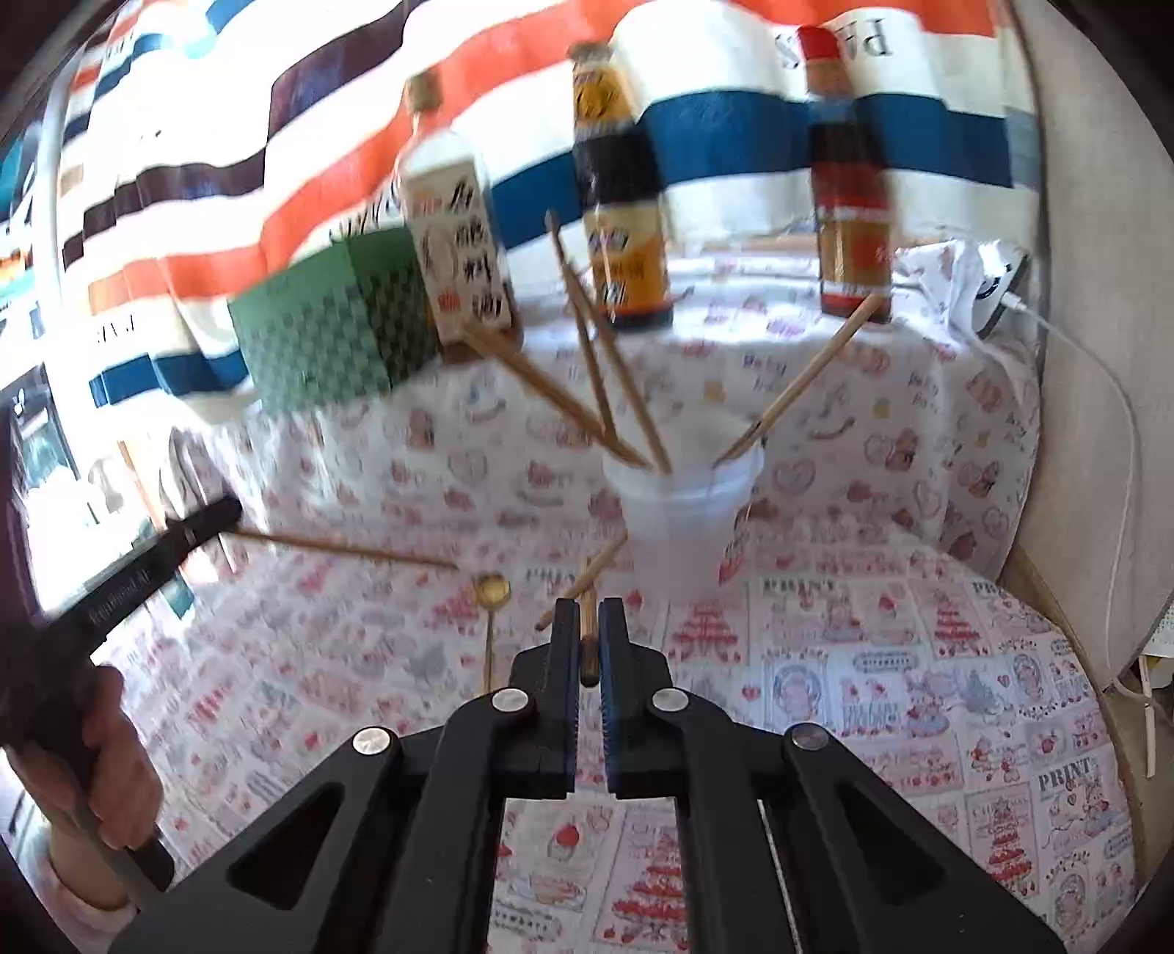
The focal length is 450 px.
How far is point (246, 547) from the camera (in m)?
0.51
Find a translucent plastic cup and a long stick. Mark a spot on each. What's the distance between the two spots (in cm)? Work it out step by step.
Translucent plastic cup: at (679, 518), depth ≈ 24.3 cm
Long stick: at (756, 432), depth ≈ 24.3 cm
Offset across the image ≈ 6.7 cm
Depth offset = 24.3 − 24.3 = 0.0 cm
Total distance = √(offset across the image² + depth offset²) = √(6.7² + 0.0²) = 6.7 cm
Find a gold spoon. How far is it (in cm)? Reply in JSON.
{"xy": [491, 588], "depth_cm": 33.0}
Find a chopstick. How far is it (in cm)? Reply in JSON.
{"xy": [605, 558], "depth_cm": 34.0}
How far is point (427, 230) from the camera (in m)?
0.28
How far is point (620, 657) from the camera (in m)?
0.09
